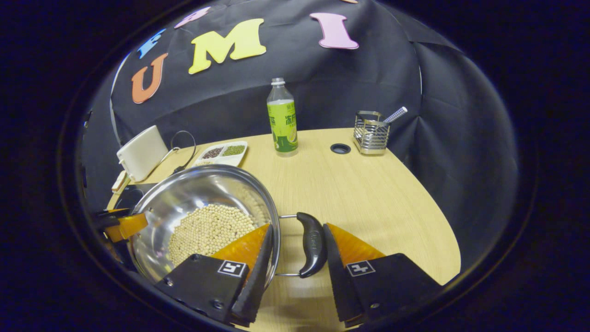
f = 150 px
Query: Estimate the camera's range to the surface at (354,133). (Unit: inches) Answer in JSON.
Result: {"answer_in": 15.2}
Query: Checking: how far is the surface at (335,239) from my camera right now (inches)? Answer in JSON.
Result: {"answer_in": 4.3}
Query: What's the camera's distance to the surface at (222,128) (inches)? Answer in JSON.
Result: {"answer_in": 22.2}
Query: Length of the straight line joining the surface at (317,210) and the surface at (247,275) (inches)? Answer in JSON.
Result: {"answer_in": 7.0}
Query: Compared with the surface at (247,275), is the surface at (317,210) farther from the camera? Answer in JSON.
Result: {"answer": true}
